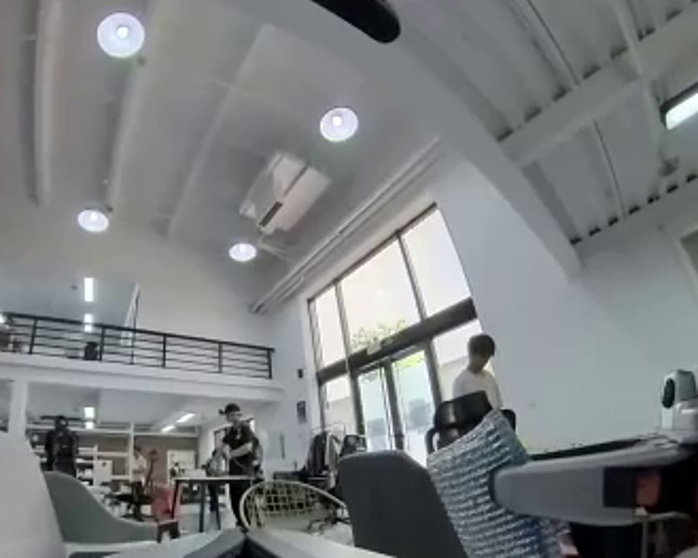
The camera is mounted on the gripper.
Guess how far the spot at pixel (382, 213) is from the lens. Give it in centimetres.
568.1

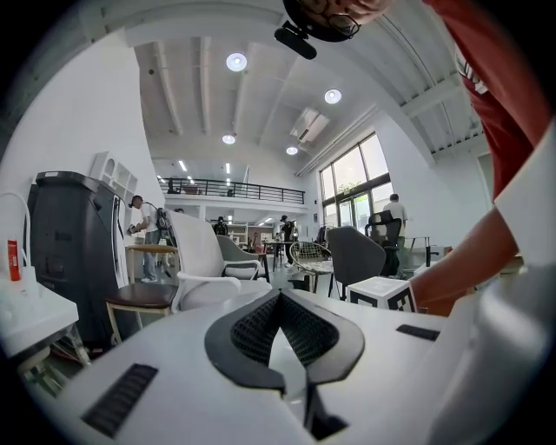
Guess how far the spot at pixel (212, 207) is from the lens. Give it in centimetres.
536.0

